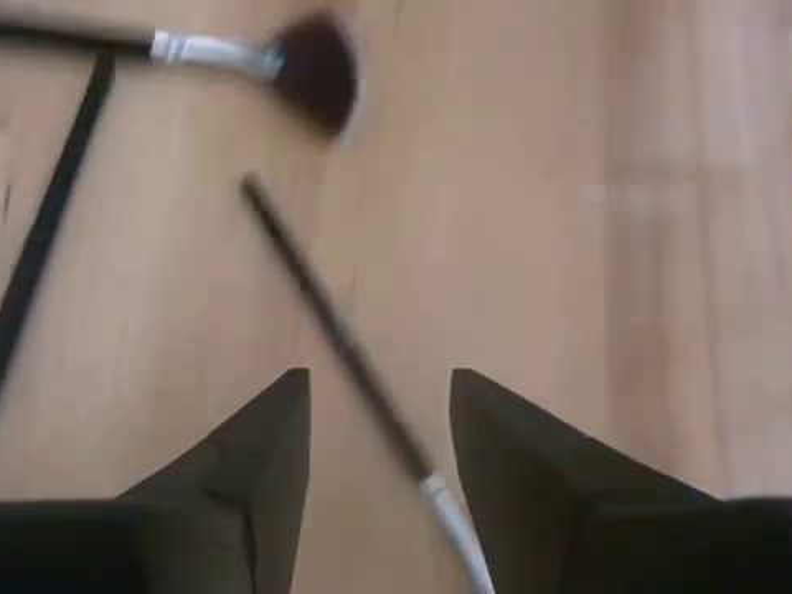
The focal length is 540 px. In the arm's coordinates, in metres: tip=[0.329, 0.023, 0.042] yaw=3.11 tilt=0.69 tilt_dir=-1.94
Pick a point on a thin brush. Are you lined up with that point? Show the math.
Thin brush: pixel (340, 355)
Spot straight below the gripper: (324, 409)
Gap right in the image: about 0.004 m
Gap up in the image: about 0.016 m
Image right, in the arm's axes = (cos(yaw), sin(yaw)) = (cos(3.11), sin(3.11)) = (-1.000, 0.032)
Image up, in the arm's axes = (-sin(yaw), cos(yaw)) = (-0.032, -1.000)
Move = gap right * image right + gap up * image up = 0.004 * (-1.000, 0.032) + 0.016 * (-0.032, -1.000) = (-0.005, -0.016) m
New position = tip + move = (0.329, 0.023) + (-0.005, -0.016) = (0.324, 0.007) m
Length of the move = sqrt((-0.005)^2 + (-0.016)^2) = 0.017 m
Lined up (within 0.02 m)? 0.017 < 0.02, so yes
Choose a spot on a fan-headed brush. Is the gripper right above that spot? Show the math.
Fan-headed brush: pixel (258, 58)
Spot straight below the gripper: (324, 409)
Gap right in the image: about -0.026 m
Gap up in the image: about 0.114 m
Image right, in the arm's axes = (cos(yaw), sin(yaw)) = (cos(3.11), sin(3.11)) = (-1.000, 0.032)
Image up, in the arm's axes = (-sin(yaw), cos(yaw)) = (-0.032, -1.000)
Move = gap right * image right + gap up * image up = -0.026 * (-1.000, 0.032) + 0.114 * (-0.032, -1.000) = (0.022, -0.115) m
New position = tip + move = (0.329, 0.023) + (0.022, -0.115) = (0.351, -0.092) m
Length of the move = sqrt(0.022^2 + (-0.115)^2) = 0.117 m
Lined up (within 0.02 m)? 0.117 >= 0.02, so no
